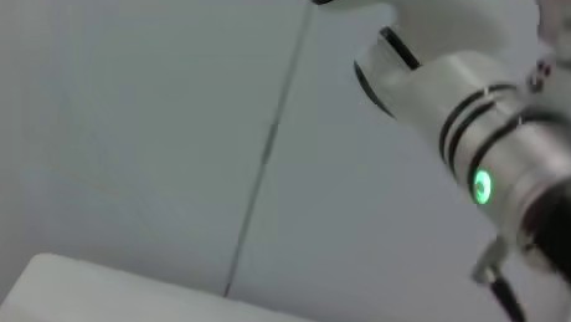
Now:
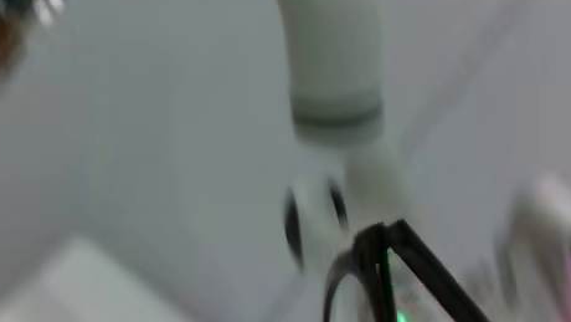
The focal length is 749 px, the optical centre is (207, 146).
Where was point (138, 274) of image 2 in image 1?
[102, 260]
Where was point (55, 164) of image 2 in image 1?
out of view
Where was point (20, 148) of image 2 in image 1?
out of view
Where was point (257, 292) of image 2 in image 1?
[215, 230]
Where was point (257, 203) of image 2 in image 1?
[182, 151]
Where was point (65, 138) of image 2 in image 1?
out of view
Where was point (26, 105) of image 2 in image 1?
out of view
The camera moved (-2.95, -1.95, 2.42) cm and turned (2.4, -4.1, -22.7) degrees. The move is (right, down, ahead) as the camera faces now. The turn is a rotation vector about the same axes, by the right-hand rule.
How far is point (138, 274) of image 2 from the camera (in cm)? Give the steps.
In image 1: (102, 260)
Lens distortion: small
Corrected for the turn = (102, 260) rotated by (-2.4, 4.1, 22.7) degrees = (113, 251)
Disparity in x = 113 - 138 = -25 px
Pixels from centre = 113 - 207 = -94 px
Depth = (focal length * move right - pixels from centre * move ahead) / disparity = (749 * (-2.95) - (-94) * 2.42) / (-25) = (-2209.55 - (-227.48)) / (-25) = -1982.07 / (-25) = 79.3 cm
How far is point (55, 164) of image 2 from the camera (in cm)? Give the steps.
In image 1: out of view, so can't triangulate
Depth ~ 78.3 cm
